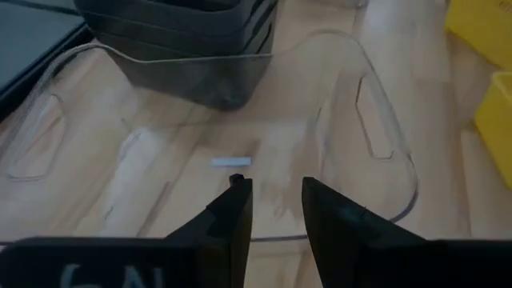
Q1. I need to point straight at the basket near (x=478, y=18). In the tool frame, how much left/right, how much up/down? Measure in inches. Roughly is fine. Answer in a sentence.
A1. Aligning the claw with the basket near (x=478, y=18) in the gripper's own frame takes 11in right and 4in up.

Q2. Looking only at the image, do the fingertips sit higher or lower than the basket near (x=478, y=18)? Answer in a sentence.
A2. In the image, the fingertips appear lower than the basket near (x=478, y=18).

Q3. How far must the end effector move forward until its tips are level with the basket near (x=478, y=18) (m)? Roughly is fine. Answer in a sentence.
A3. Ignoring sideways offset, the basket near (x=478, y=18) is ahead of the fingertips along the gripper's axis by 0.29m.

